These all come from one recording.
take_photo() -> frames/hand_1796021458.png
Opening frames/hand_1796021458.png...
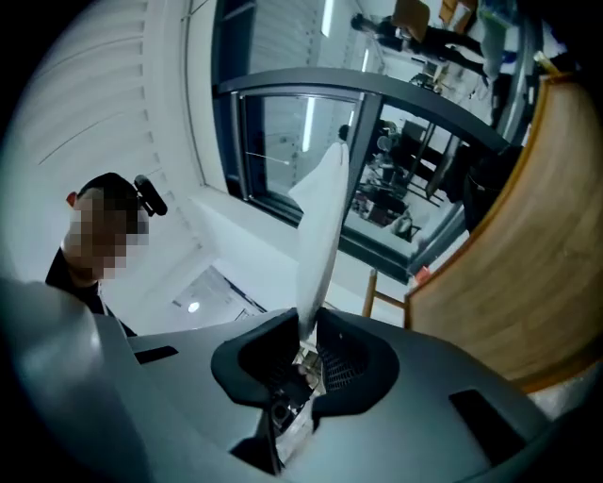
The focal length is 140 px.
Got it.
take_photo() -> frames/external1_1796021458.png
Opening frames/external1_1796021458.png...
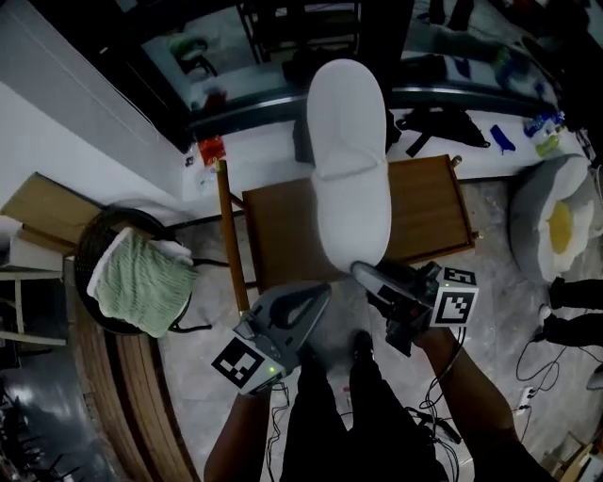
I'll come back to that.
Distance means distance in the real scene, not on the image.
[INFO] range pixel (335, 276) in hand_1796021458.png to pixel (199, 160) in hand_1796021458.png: 1617 mm
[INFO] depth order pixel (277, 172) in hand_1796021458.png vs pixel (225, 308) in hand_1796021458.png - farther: pixel (225, 308) in hand_1796021458.png
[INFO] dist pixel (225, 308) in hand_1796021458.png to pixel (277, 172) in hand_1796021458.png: 6011 mm
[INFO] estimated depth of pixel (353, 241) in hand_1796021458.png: 982 mm
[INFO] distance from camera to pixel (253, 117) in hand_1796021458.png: 737 mm
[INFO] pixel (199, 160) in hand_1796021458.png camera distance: 1110 mm
